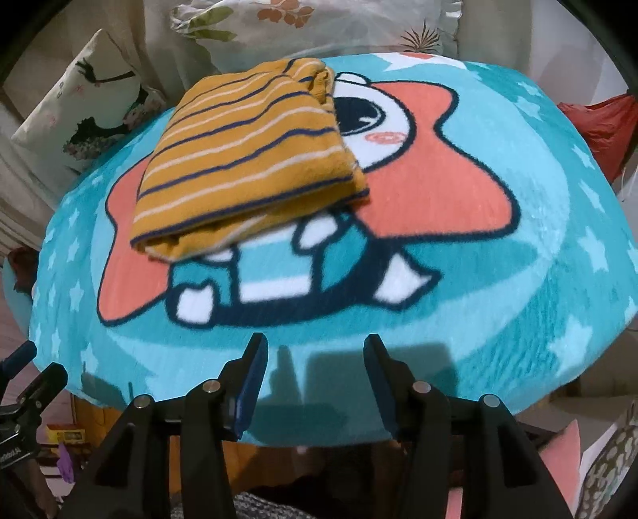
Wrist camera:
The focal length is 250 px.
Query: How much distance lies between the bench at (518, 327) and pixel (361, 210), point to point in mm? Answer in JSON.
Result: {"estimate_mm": 147}
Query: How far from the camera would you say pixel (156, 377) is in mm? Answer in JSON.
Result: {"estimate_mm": 161}
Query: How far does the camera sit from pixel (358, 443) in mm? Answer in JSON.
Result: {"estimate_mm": 124}
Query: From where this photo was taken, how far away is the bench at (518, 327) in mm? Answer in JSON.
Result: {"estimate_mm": 124}
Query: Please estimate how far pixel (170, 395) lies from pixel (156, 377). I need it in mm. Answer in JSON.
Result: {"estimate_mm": 22}
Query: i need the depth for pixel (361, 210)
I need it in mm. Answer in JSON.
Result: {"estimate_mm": 179}
